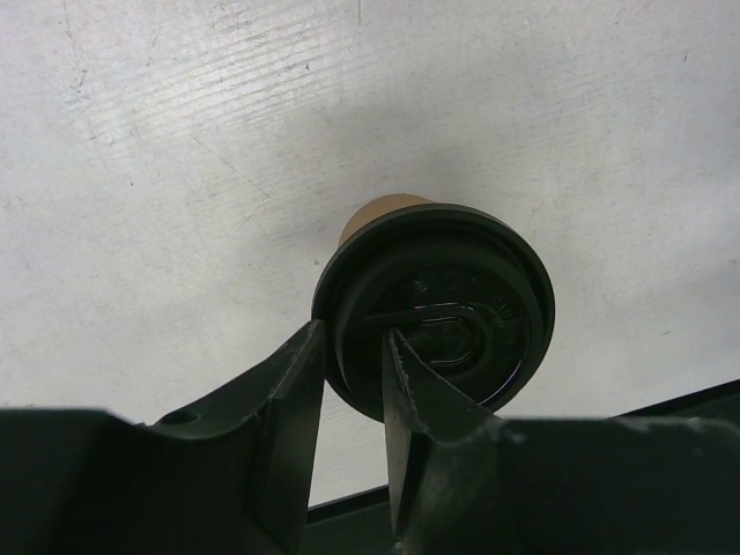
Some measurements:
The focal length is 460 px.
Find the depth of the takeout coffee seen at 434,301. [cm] 14.9 cm
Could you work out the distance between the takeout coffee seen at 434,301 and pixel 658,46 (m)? 0.196 m
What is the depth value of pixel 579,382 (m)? 0.304 m
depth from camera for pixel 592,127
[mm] 242 mm
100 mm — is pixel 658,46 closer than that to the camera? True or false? false
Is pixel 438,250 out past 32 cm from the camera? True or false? false
